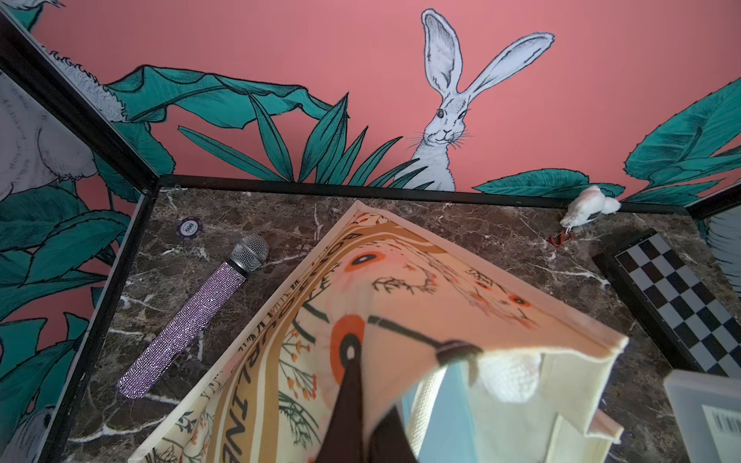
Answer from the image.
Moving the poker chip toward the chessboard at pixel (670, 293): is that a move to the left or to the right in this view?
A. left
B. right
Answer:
B
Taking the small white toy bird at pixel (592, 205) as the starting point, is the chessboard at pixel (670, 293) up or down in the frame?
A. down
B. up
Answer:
A
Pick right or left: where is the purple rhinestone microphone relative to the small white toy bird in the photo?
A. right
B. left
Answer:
B
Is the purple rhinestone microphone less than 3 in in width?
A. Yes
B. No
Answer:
A
